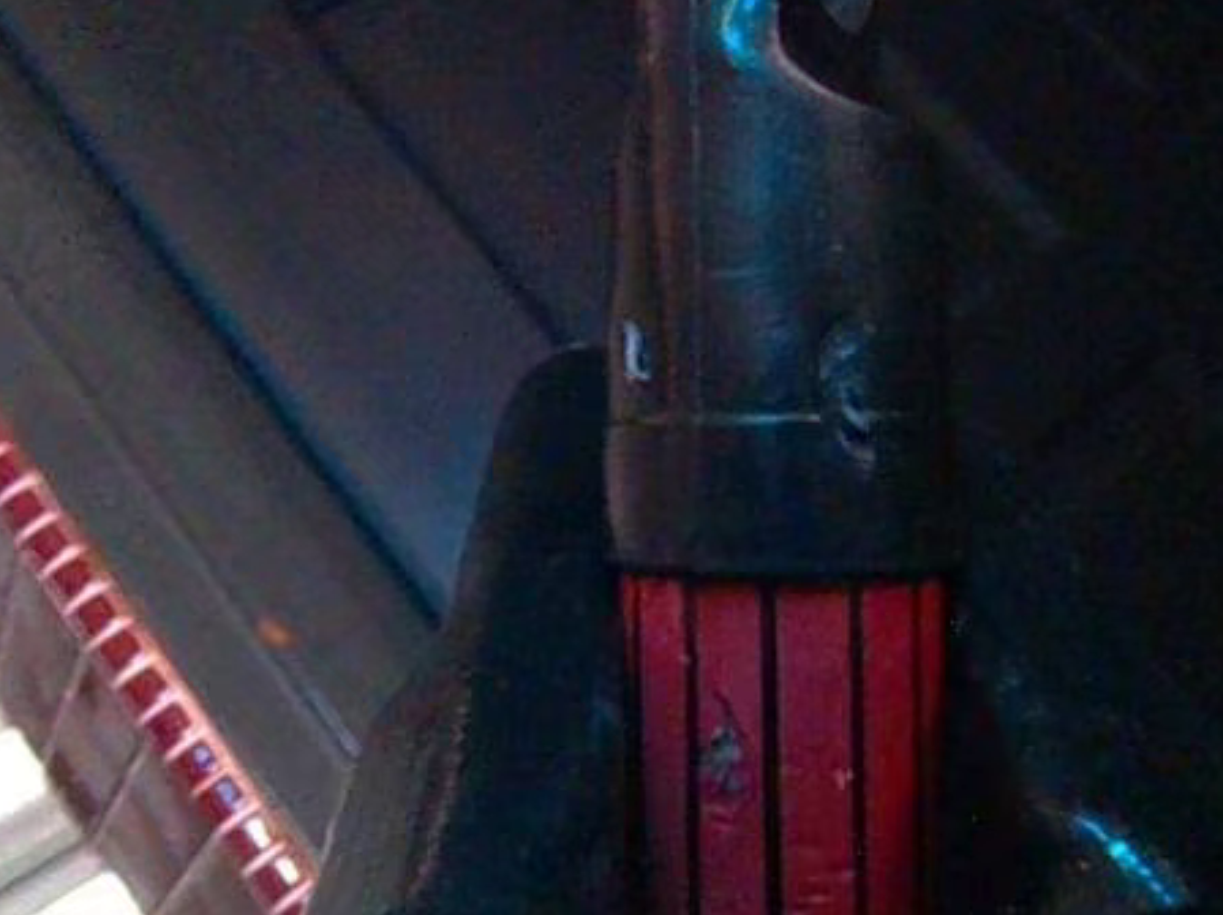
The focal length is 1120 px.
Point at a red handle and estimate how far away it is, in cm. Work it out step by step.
Pixel: (785, 725)
Edge pixels: (644, 836), (930, 836)
Apparent span = 930 - 644 = 286 px
Physical span ~ 1.6 cm
Distance from the camera = focal length * physical span / apparent span = 1120 * 1.6 / 286 = 6.3 cm
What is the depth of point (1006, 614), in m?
0.063
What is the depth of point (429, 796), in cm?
5.7
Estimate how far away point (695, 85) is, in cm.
6.2
